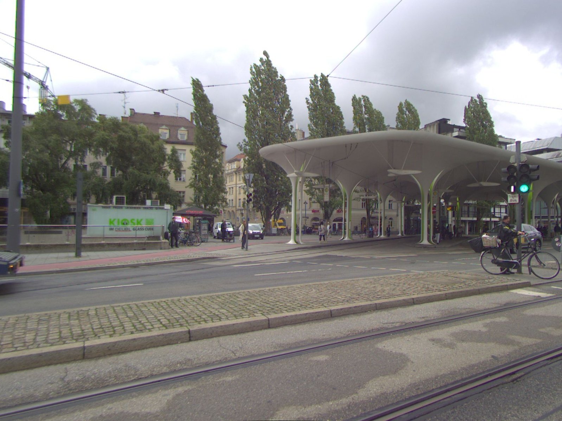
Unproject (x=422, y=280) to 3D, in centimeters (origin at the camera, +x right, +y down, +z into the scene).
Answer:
(313, 149, 761)

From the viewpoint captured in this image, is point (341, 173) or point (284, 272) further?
point (341, 173)

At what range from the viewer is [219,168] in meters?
53.7

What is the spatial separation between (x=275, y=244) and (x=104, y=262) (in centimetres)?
1204

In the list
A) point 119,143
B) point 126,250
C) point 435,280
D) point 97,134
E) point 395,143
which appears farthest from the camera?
point 119,143

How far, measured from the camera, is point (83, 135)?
45087 mm

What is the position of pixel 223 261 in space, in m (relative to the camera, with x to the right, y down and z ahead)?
(-2.20, 1.86, 13.23)

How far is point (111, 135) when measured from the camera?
142 feet

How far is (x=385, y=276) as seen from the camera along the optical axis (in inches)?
318

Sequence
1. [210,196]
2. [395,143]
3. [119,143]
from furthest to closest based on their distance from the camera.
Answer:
[210,196] → [119,143] → [395,143]

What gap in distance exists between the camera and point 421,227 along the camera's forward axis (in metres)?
28.0

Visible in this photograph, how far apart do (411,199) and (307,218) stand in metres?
20.3

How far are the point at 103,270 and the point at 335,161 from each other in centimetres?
2380

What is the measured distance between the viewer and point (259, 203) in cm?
5705

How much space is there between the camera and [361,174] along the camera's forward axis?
3450 cm

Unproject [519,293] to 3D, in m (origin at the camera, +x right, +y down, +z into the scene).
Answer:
(4.95, 1.66, 7.12)

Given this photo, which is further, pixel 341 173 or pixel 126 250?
pixel 341 173

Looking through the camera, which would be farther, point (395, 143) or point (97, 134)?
point (97, 134)

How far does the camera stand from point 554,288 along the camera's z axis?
7718mm

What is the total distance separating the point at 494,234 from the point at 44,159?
4638 cm

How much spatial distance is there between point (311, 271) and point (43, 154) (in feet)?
141

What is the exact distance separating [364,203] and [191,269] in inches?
2211

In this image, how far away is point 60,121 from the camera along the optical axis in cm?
4358
